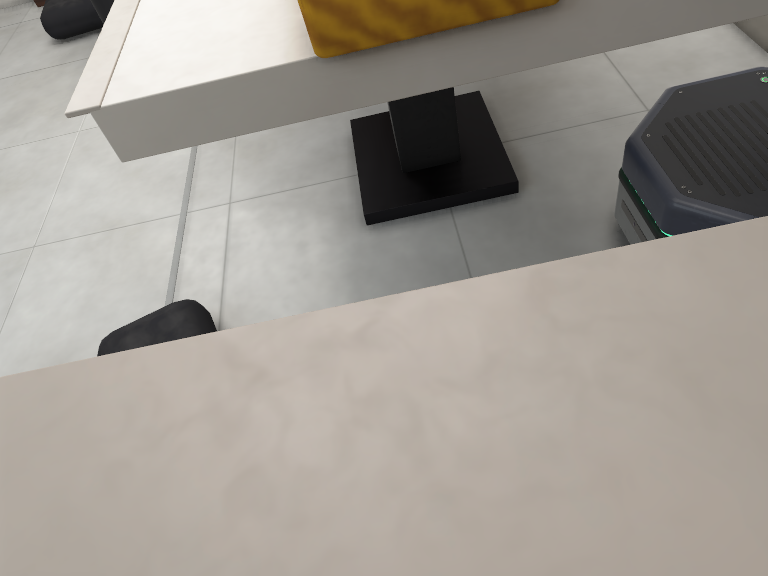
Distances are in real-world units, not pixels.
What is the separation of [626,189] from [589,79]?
690mm

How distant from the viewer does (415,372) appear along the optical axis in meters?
0.31

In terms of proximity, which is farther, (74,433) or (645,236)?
(645,236)

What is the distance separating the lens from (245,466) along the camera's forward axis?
29.4cm

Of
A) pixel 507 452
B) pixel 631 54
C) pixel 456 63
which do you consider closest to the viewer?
pixel 507 452

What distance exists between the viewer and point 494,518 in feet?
0.84

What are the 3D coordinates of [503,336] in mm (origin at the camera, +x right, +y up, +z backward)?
(64, -26, -316)

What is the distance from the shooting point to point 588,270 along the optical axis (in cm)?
33.5

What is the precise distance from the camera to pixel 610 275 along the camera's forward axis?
330 millimetres

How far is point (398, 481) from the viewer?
0.903 ft

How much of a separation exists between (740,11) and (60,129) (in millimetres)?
2219

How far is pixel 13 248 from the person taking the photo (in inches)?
68.75

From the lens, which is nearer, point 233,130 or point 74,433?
point 74,433

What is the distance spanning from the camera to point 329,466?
286mm

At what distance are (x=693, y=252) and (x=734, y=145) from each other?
0.97 metres

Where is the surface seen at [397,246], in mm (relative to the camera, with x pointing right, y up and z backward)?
(34, 103, -1465)

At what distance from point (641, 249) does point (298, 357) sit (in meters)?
0.20

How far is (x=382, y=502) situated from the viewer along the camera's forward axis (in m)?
0.27

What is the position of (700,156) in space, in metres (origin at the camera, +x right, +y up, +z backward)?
(0.601, 0.250, -1.120)

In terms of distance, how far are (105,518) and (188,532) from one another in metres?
0.05

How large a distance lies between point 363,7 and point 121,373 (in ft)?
1.31

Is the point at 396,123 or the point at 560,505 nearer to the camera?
the point at 560,505

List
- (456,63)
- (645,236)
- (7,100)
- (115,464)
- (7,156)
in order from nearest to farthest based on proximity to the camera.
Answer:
1. (115,464)
2. (456,63)
3. (645,236)
4. (7,156)
5. (7,100)
